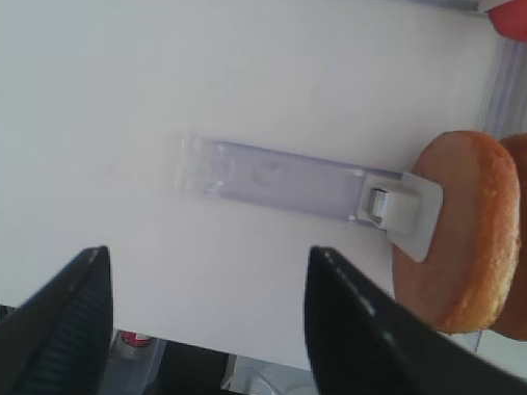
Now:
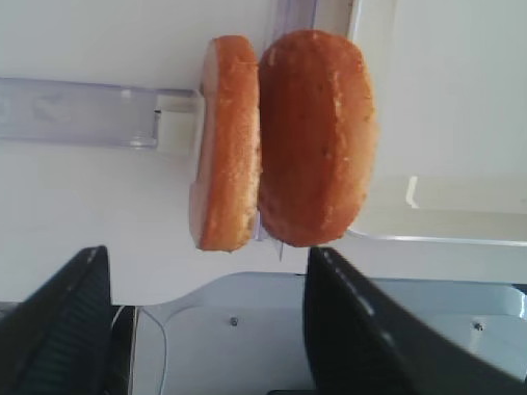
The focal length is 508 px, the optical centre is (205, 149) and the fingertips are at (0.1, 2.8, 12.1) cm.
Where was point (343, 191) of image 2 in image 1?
out of view
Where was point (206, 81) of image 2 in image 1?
[438, 169]
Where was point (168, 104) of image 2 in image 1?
[382, 184]
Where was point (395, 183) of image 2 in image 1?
out of view
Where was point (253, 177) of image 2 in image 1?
[511, 265]
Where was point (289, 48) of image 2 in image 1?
[524, 148]
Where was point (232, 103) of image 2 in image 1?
[496, 195]
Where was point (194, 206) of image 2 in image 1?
[414, 282]
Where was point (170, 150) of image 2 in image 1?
[392, 227]
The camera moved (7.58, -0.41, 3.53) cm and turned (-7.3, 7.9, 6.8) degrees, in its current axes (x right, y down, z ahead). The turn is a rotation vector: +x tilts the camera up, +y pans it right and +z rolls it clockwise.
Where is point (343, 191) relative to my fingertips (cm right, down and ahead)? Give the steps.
Same point in image 1: out of view, so can't triangulate
Estimated depth ≈ 18.9 cm
Right of the camera = (x - centre x) × depth / focal length = (343 - 205) × 18.9 / 508 = 5.1 cm
Down from the camera = (y - centre y) × depth / focal length = (191 - 149) × 18.9 / 508 = 1.6 cm
Offset = (right, down, depth) - fingertips = (5.1, 1.6, 18.9) - (0.1, 2.8, 12.1) = (5.0, -1.2, 6.8) cm
Between the fingers? no
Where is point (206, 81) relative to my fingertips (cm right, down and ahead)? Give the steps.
Same point in image 1: (438, 169)
Lens distortion: small
Corrected for the turn = (438, 169) rotated by (7.3, -7.9, -6.8) degrees = (356, 82)
Disparity in x = 356 - 206 = 150 px
Pixels from centre = 356 - 205 = 151 px
Depth = (focal length × move right - pixels from centre × move ahead) / disparity = (508 × 7.58 - 151 × 3.53) / 150 = (3850.64 - 533.03) / 150 = 3317.61 / 150 = 22.1 cm
Right of the camera = (x - centre x) × depth / focal length = (206 - 205) × 22.1 / 508 = 0.0 cm
Down from the camera = (y - centre y) × depth / focal length = (81 - 149) × 22.1 / 508 = -3.0 cm
Offset = (right, down, depth) - fingertips = (0.0, -3.0, 22.1) - (0.1, 2.8, 12.1) = (-0.1, -5.8, 10.0) cm
Between the fingers? no
